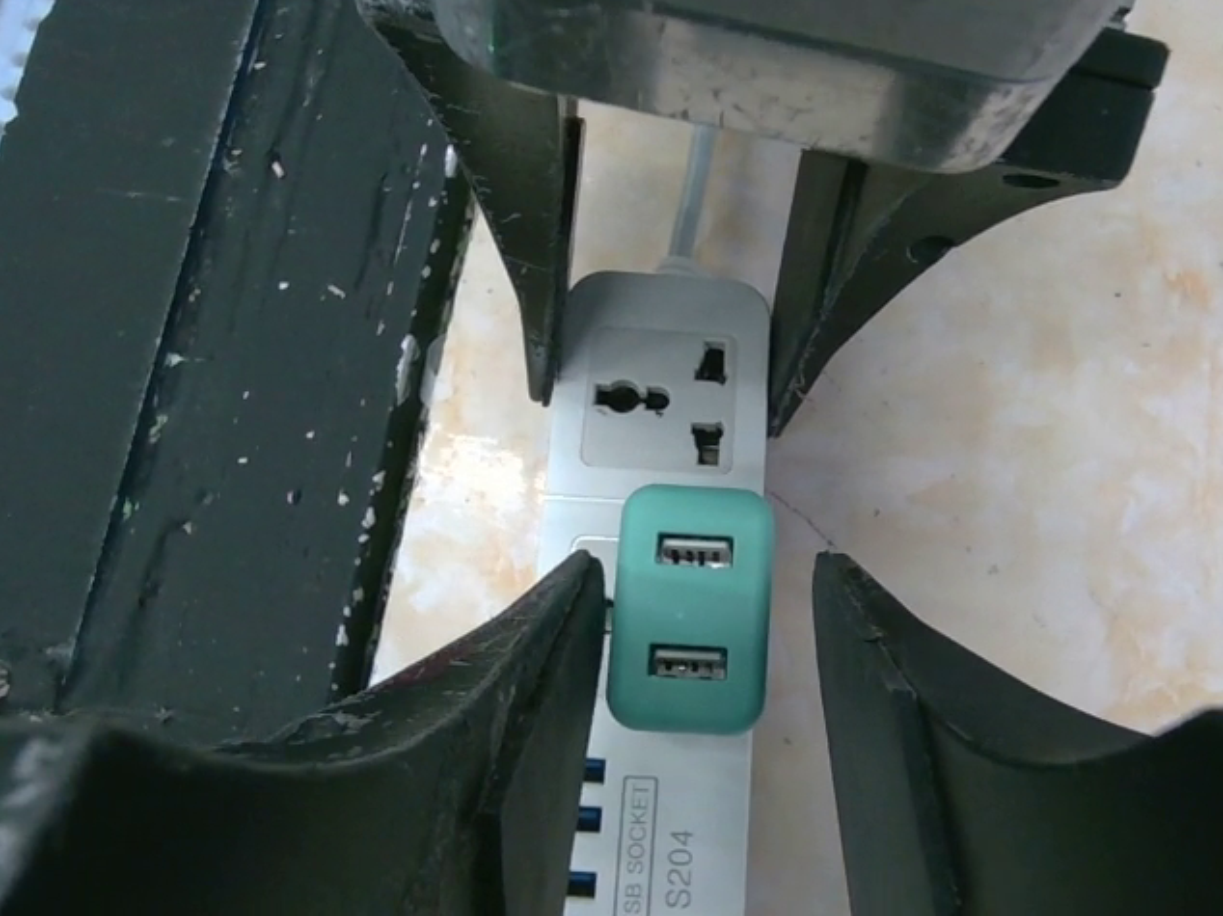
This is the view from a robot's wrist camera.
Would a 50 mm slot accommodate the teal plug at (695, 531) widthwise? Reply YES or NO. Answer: YES
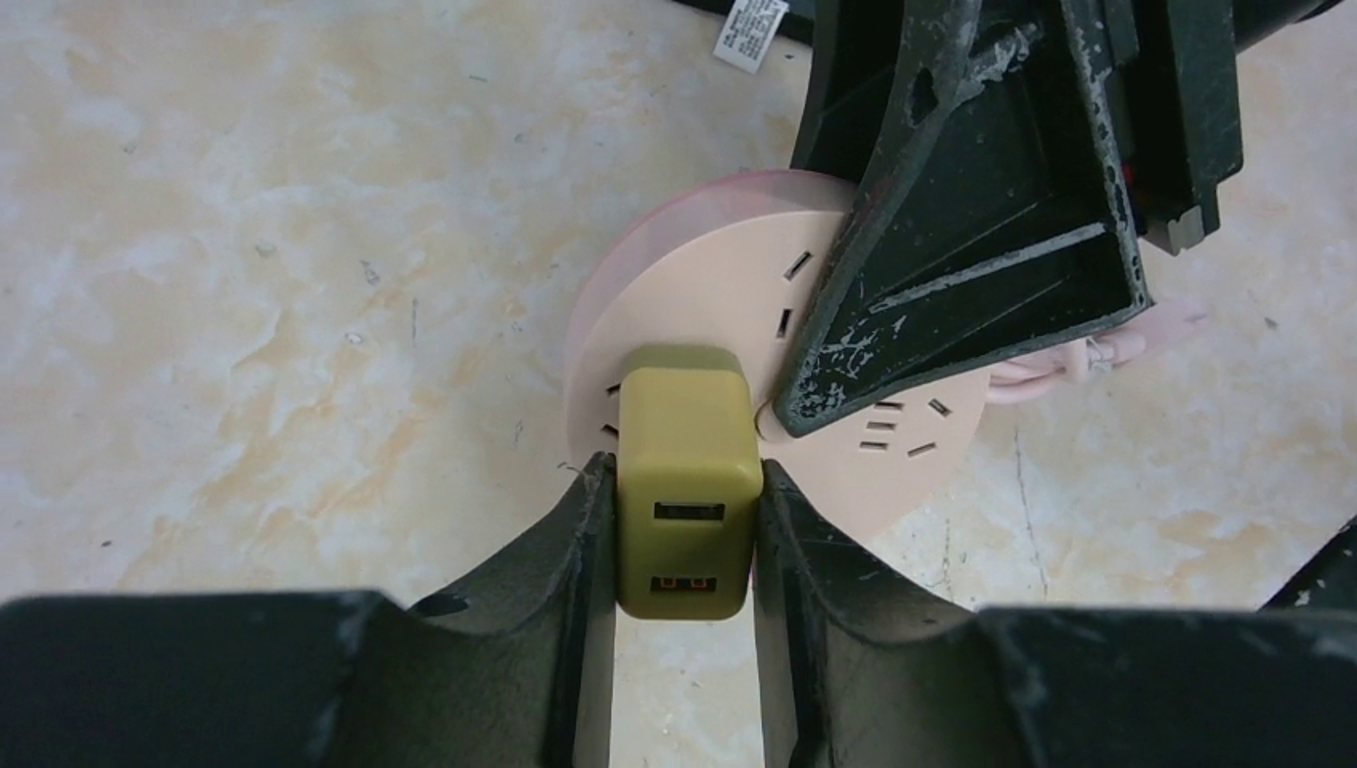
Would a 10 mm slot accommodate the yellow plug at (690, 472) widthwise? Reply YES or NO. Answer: NO
